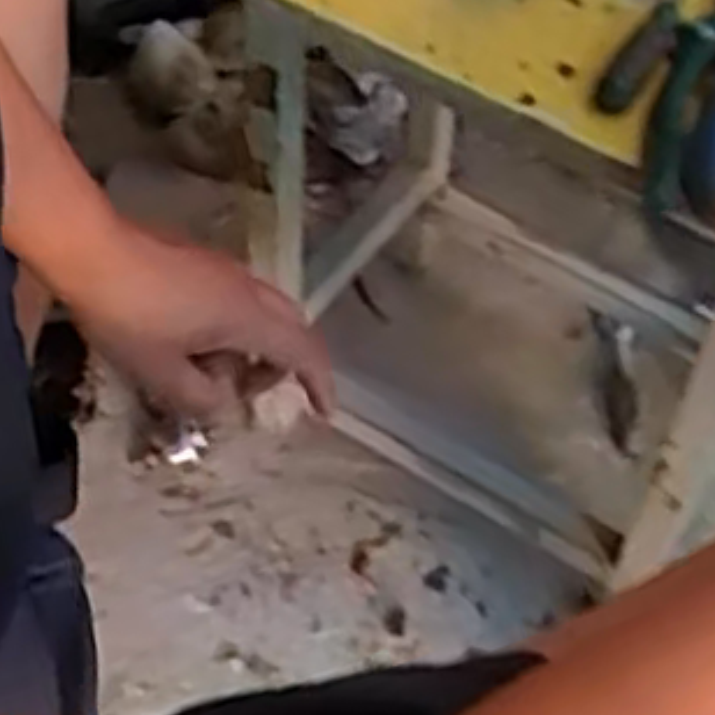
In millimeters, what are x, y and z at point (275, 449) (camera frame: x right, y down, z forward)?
(-59, 65, 1035)

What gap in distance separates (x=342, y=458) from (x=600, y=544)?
218 millimetres

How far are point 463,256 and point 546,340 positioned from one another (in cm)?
10.5

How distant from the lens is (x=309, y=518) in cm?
100.9

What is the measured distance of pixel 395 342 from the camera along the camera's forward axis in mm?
1144

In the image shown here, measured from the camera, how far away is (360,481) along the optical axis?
1029mm

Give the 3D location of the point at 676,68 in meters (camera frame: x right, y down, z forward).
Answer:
(0.148, -0.134, 0.660)

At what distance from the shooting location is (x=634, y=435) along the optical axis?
3.444ft

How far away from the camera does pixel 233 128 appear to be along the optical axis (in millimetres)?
1176

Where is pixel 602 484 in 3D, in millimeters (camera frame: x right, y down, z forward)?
(177, 91, 1043)

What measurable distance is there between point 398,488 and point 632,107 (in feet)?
1.428

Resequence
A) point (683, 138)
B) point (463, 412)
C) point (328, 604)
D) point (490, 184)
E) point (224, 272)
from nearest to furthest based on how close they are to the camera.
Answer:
point (683, 138) < point (224, 272) < point (328, 604) < point (463, 412) < point (490, 184)

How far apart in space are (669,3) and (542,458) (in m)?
0.458

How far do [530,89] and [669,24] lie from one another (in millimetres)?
79

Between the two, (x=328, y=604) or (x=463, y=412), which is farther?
(x=463, y=412)

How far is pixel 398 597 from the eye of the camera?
976mm

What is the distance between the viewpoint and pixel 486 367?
1.131m

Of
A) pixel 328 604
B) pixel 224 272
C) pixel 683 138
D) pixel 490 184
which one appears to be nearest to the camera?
pixel 683 138

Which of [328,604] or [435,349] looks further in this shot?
[435,349]

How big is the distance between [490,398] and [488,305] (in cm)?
9.0

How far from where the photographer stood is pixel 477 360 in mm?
1136

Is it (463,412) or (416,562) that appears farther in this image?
(463,412)

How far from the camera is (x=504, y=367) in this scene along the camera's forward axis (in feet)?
3.703
